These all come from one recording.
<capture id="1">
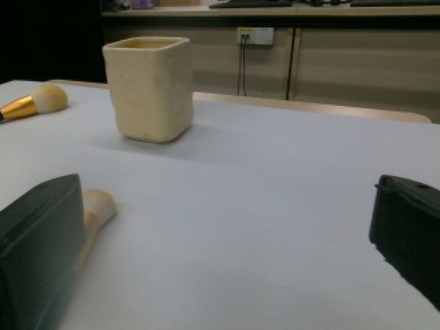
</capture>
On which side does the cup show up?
Left
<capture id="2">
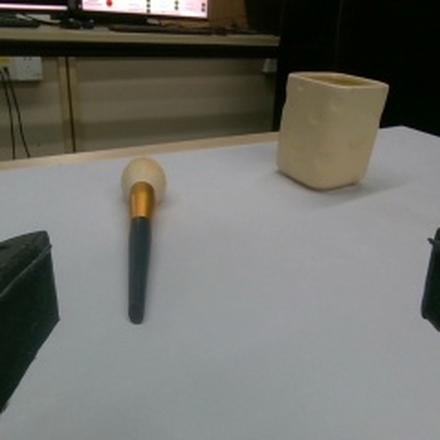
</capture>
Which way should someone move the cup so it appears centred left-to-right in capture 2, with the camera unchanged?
Left
